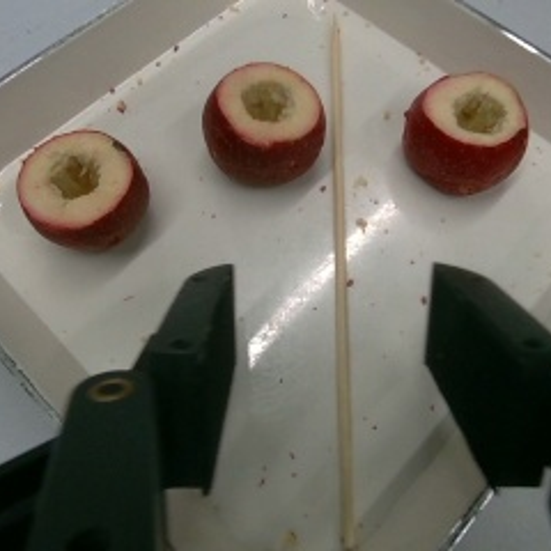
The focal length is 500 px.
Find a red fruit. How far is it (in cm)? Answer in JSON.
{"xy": [81, 182], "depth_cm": 12.2}
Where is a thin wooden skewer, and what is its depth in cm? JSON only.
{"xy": [343, 345], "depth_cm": 12.0}
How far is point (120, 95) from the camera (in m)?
0.148
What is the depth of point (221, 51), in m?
0.155
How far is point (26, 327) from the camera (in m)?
0.117
